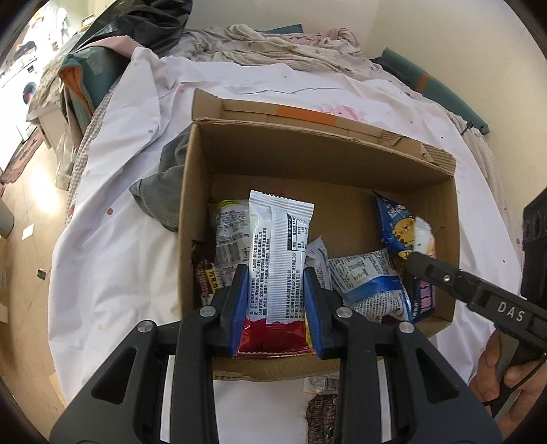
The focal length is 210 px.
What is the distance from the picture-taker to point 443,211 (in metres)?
0.20

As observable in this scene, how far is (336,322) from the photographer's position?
0.07 m

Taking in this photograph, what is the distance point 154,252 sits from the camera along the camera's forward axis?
0.22 meters

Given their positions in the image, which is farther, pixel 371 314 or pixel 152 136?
pixel 152 136

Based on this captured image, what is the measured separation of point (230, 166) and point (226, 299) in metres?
0.15

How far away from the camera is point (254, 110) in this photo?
0.29 meters

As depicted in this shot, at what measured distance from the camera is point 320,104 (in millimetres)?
466

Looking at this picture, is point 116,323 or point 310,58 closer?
point 116,323

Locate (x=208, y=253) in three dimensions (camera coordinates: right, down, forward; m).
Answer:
(-0.056, 0.029, 0.170)

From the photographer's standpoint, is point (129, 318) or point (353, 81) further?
point (353, 81)

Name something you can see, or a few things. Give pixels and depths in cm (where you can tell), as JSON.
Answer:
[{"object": "black bag", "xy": [136, 24]}, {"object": "grey cloth", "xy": [164, 191], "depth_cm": 23.4}, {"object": "open cardboard box", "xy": [342, 153], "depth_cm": 17.3}, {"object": "floor", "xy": [30, 204]}, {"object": "crumpled dark packet", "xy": [321, 413]}]

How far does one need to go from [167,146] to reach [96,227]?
165 millimetres

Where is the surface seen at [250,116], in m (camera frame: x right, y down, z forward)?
(-0.037, -0.154, 0.290)

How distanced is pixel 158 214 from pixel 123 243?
0.223ft

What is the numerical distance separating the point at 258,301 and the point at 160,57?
660 millimetres

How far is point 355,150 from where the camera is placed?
0.17 metres

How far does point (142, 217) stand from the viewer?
24.1cm

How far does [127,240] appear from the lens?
0.723 feet
